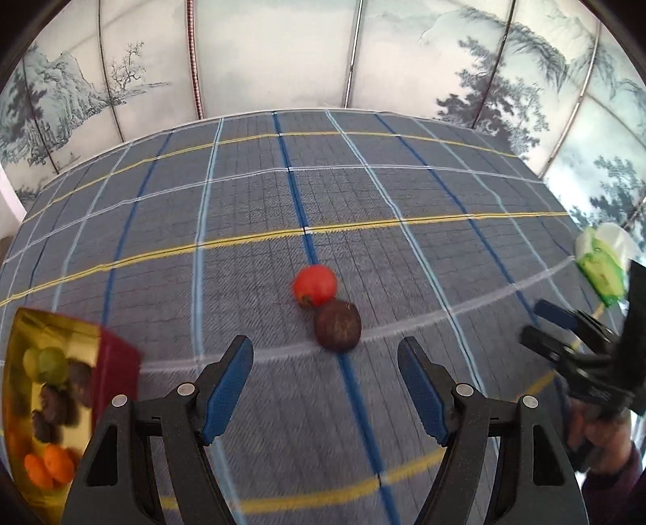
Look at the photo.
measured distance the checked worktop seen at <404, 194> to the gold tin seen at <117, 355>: 0.33 meters.
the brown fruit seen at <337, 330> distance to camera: 0.16 meters.
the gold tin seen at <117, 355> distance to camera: 0.12 meters.
